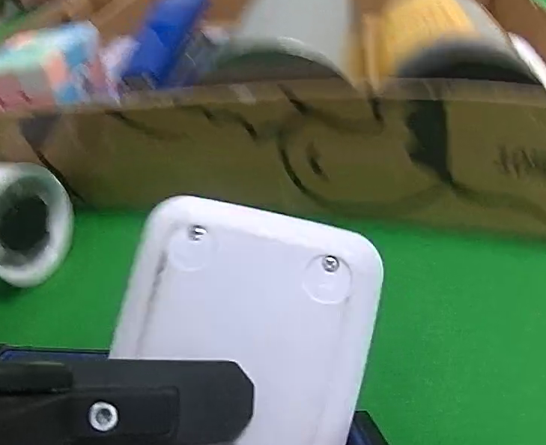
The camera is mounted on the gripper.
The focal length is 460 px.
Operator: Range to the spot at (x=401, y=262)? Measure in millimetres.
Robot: Approx. 194 millimetres
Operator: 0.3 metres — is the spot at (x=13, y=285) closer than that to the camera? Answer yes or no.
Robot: Yes
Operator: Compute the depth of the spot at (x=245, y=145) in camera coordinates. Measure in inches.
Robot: Approx. 7.5 inches
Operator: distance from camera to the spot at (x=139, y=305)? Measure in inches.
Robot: Approx. 4.1 inches
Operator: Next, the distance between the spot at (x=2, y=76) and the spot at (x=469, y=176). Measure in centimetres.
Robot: Approx. 22.0 centimetres
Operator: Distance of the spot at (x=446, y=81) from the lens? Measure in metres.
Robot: Approx. 0.167 metres
